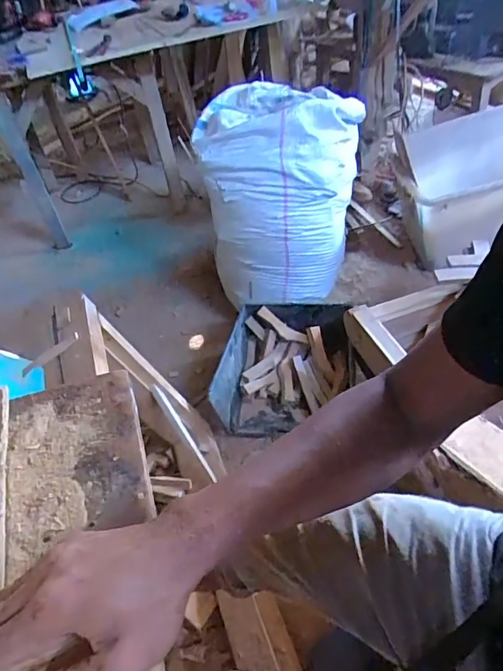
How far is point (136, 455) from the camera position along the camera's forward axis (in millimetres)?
456

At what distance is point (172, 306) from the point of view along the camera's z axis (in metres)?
1.754

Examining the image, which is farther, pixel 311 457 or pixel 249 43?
pixel 249 43

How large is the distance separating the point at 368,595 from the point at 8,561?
39.3 cm

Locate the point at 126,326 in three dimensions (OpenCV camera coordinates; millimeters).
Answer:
(-470, -33, 1786)

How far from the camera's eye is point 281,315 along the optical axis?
1499 mm

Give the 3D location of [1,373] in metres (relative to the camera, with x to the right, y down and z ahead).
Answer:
(-0.652, 0.100, 1.241)

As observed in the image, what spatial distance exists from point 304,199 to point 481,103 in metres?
0.904

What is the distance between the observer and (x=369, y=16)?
148.0 centimetres

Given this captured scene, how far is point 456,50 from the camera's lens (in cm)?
178.9

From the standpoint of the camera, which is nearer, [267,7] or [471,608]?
[471,608]

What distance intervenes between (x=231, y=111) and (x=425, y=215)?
2.227 ft

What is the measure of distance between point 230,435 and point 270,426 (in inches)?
4.80

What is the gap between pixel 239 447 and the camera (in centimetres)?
135.3

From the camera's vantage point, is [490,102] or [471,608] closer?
[471,608]

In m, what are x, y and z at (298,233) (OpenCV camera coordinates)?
(0.138, -0.300, 1.406)

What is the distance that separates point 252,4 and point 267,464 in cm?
168.6

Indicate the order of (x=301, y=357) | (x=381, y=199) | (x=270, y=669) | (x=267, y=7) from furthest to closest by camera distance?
(x=381, y=199) > (x=267, y=7) > (x=301, y=357) > (x=270, y=669)

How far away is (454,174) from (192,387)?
49.55 inches

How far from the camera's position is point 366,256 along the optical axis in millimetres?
1819

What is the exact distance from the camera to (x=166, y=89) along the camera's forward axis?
7.005ft

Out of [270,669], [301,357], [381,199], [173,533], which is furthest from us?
[381,199]

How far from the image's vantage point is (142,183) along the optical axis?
2.217m
